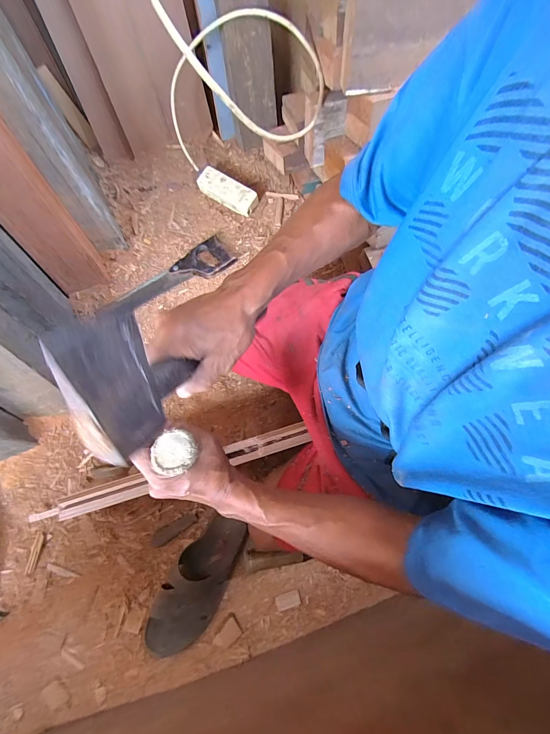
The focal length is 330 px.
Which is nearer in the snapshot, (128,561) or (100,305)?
(128,561)

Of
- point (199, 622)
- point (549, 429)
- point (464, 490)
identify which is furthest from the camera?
point (199, 622)

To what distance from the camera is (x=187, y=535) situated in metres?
0.713

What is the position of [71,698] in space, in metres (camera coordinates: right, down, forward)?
(-0.398, 0.650, 0.642)

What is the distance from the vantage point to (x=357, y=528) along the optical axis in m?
0.347

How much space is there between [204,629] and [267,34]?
48.50 inches

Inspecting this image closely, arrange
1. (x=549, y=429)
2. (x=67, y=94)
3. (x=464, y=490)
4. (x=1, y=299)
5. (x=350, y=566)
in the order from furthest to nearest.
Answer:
(x=67, y=94), (x=1, y=299), (x=350, y=566), (x=464, y=490), (x=549, y=429)

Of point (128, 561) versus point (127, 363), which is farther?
point (128, 561)

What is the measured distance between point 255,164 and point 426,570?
0.935m

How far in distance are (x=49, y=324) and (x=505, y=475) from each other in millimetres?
742

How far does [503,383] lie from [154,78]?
0.937 m

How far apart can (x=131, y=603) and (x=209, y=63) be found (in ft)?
3.968

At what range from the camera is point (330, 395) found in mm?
477

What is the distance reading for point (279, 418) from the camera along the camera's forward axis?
0.773 m

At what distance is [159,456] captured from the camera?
0.347 metres

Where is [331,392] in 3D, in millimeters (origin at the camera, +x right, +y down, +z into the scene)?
(82, 37, 477)

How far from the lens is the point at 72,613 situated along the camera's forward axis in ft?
2.215

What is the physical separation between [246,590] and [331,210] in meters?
0.725

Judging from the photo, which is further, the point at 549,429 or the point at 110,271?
the point at 110,271

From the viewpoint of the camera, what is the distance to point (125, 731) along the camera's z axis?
535mm

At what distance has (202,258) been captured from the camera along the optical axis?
80.1 cm

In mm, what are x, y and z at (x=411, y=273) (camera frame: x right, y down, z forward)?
(136, -93, 325)

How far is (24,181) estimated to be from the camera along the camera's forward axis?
1.946 ft
